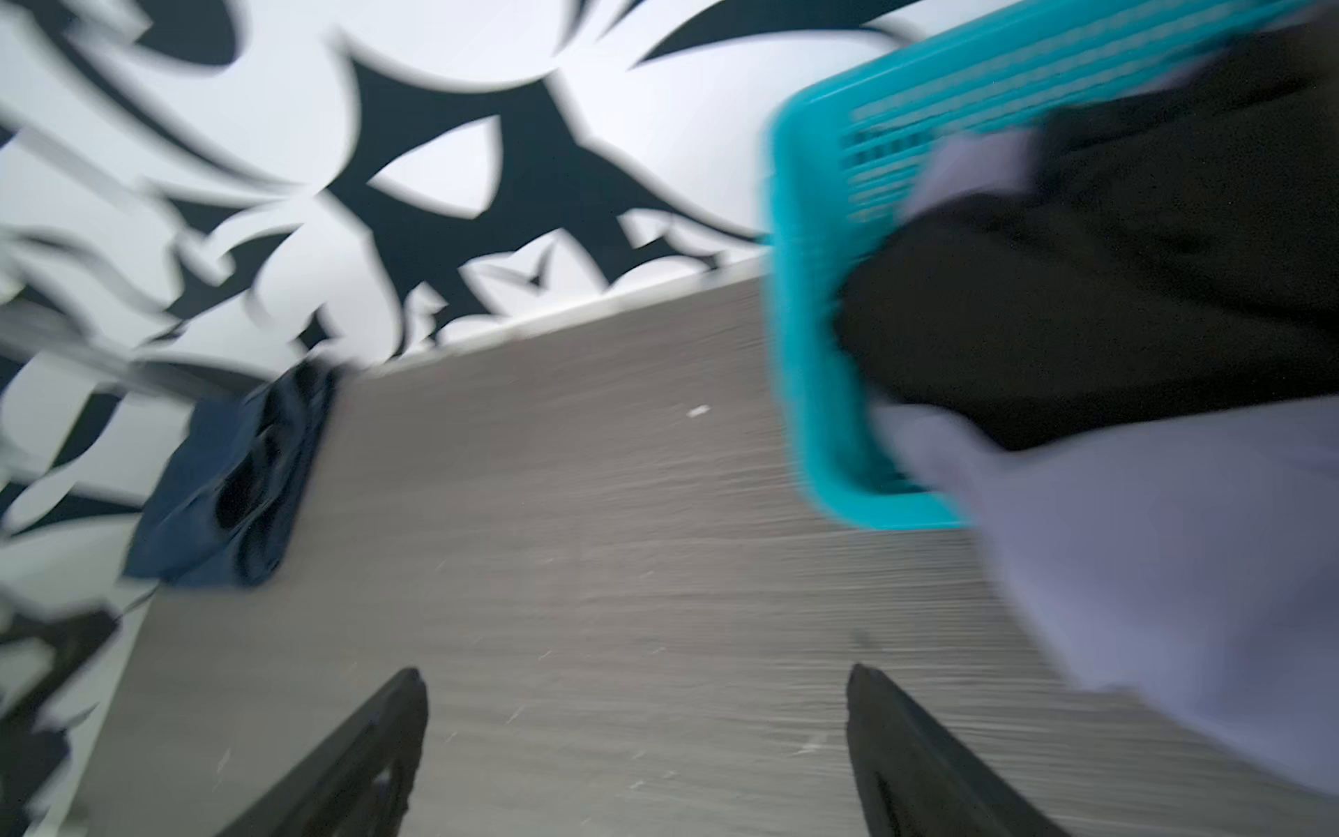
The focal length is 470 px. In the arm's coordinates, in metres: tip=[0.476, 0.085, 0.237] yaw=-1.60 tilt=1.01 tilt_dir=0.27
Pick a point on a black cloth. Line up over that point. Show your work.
Black cloth: pixel (1137, 294)
Spot straight below the gripper: (808, 688)
Error right in the picture ≈ 0.174 m
Error up in the picture ≈ 0.145 m
Picture right, in the arm's axes = (cos(yaw), sin(yaw)) = (cos(-1.60), sin(-1.60)) = (-0.029, -1.000)
Picture up, in the arm's axes = (-sin(yaw), cos(yaw)) = (1.000, -0.029)
Move = error right * picture right + error up * picture up = 0.174 * (-0.029, -1.000) + 0.145 * (1.000, -0.029) = (0.140, -0.178) m
New position = tip + move = (0.476, 0.085) + (0.140, -0.178) = (0.616, -0.093) m
Distance to move = sqrt(0.140^2 + (-0.178)^2) = 0.226 m
Lined up to begin with (within 0.02 m)? 0.226 >= 0.02, so no
